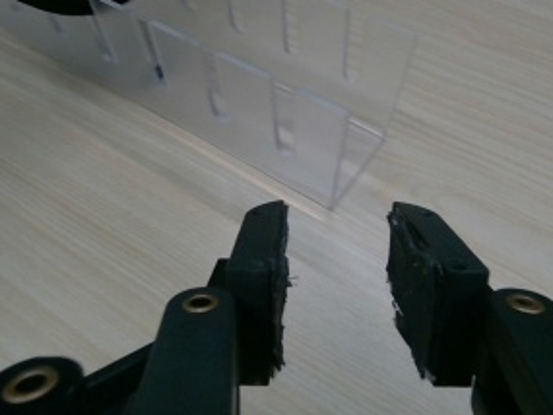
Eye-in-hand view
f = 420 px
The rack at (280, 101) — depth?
17.5 cm
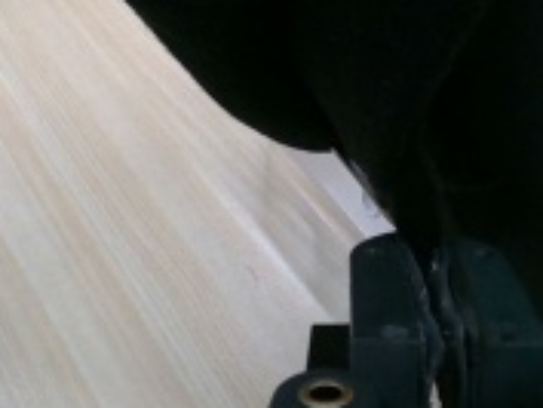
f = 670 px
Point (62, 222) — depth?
28.5 cm
